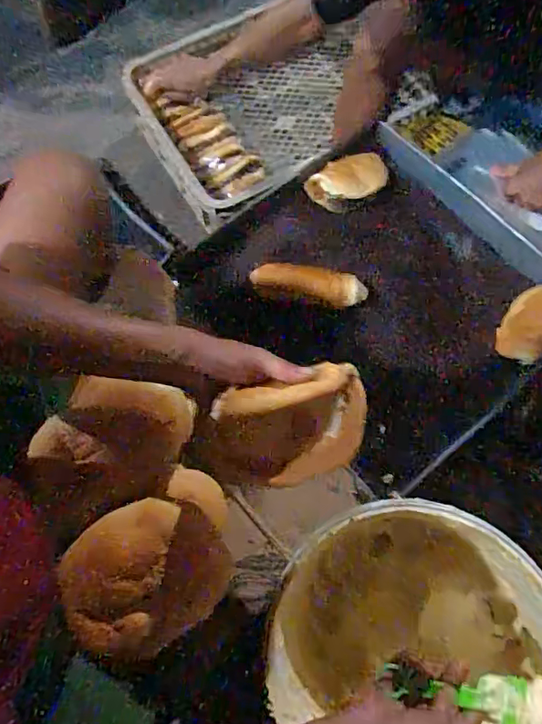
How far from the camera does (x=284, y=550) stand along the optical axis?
0.633 m

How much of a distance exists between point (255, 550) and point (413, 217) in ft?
1.884

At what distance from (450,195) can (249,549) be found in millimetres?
616

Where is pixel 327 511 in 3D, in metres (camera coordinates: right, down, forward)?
(0.068, 0.179, 0.648)

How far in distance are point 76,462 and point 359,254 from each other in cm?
57.0

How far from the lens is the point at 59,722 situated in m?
0.459

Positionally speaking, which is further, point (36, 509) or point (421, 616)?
point (421, 616)

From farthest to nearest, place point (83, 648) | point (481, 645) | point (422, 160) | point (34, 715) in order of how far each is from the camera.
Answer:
point (422, 160)
point (481, 645)
point (83, 648)
point (34, 715)

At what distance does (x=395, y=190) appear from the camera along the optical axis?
86.6 cm

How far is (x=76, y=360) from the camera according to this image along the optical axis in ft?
1.618

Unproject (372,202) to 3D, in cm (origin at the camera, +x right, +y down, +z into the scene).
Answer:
(17.3, -27.4, 88.6)

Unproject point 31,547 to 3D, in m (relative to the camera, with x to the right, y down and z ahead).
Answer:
(-0.232, 0.178, 0.517)

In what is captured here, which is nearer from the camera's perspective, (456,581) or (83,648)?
(83,648)

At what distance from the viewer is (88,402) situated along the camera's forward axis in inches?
21.70

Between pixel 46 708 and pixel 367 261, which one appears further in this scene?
pixel 367 261

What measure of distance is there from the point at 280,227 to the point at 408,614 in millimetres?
604

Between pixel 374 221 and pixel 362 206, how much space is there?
0.106 ft

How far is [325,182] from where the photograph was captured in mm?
836

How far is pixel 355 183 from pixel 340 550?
21.71 inches

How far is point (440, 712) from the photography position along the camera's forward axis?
48.6cm

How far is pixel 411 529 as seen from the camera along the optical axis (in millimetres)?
692

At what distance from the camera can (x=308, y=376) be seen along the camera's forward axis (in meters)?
0.455

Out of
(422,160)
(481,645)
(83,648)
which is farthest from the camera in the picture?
(422,160)
